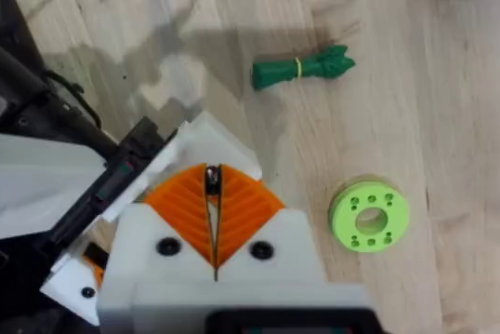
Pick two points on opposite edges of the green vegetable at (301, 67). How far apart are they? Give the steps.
Physical size ≈ 9.8 cm
Edges: (251, 79), (350, 57)
Apparent size = √((350 − 251)² + (79 − 57)²) = 101 px
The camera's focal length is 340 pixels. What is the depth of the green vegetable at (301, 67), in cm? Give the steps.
Depth = focal length × physical size / apparent size = 340 × 9.8 / 101 = 33.0 cm
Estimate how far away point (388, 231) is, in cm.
40.1
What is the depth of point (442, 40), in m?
0.355
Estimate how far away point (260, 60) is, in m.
0.363
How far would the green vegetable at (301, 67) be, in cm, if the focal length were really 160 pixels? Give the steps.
Depth = focal length × physical size / apparent size = 160 × 9.8 / 101 = 15.5 cm
